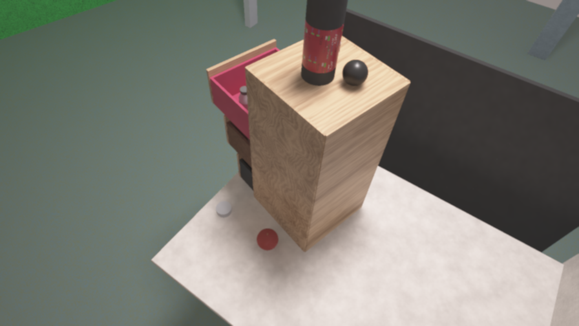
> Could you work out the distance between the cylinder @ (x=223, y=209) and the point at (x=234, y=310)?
Around 0.37 meters.
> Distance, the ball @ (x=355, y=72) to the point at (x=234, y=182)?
Around 0.78 meters.
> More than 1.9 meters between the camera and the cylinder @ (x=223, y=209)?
No.
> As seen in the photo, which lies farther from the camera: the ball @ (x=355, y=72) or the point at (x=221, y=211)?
The point at (x=221, y=211).
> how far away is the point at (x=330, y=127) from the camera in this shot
Around 0.82 meters.
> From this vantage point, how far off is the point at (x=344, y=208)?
Around 1.28 meters.
